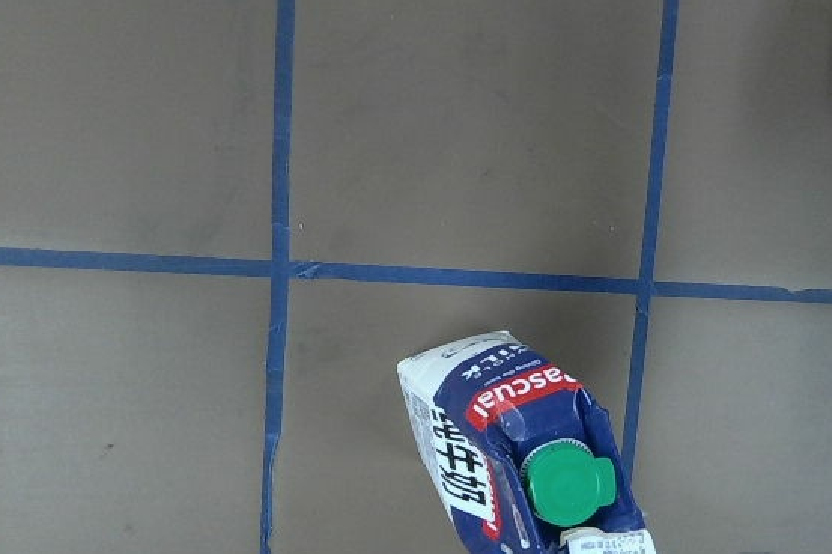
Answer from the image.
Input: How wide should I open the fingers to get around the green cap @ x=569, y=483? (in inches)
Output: 1.4
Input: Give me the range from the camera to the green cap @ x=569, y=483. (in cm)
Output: 27.1
